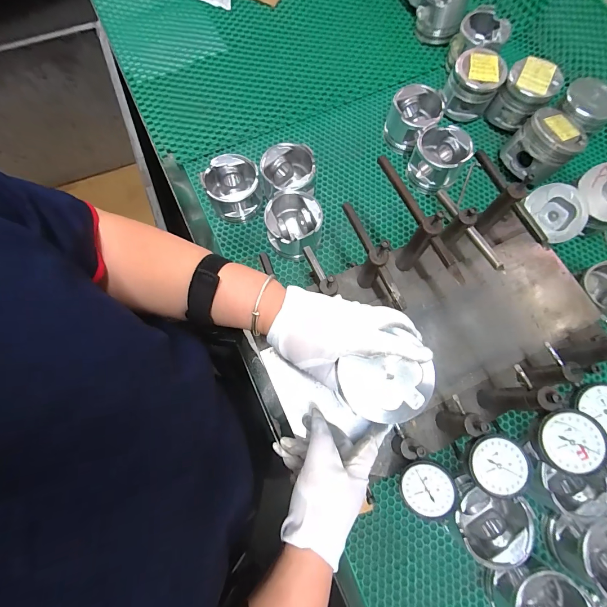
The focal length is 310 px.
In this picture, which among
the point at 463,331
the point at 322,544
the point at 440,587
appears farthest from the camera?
the point at 440,587

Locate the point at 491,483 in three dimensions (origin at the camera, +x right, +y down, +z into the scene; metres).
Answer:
(0.178, 0.171, 0.297)

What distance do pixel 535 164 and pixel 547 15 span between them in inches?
16.78

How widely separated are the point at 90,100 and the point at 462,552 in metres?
1.504

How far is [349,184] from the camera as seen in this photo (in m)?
0.636

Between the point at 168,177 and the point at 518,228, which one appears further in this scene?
the point at 168,177

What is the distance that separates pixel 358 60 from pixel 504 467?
0.834 m

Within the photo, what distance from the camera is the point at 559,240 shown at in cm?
49.6

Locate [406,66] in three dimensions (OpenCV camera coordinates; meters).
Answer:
(0.233, -0.539, 0.712)

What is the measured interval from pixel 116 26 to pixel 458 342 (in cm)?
107.3

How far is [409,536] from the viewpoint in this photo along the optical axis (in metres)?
0.461

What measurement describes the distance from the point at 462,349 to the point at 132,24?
1076 mm

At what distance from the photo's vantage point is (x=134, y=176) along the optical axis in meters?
1.390

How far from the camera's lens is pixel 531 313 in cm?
41.4

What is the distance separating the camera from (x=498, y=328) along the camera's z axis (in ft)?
1.338

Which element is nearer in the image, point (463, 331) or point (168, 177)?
point (463, 331)

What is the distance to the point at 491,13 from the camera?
2.109 feet

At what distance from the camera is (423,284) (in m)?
0.430

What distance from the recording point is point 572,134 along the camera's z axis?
21.42 inches

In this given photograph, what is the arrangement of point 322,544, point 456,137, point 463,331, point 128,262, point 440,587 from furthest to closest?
point 456,137
point 440,587
point 463,331
point 128,262
point 322,544

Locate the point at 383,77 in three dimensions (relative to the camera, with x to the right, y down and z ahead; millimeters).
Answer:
(179, -506, 703)

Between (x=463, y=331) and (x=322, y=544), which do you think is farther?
(x=463, y=331)

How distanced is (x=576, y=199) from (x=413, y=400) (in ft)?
1.498
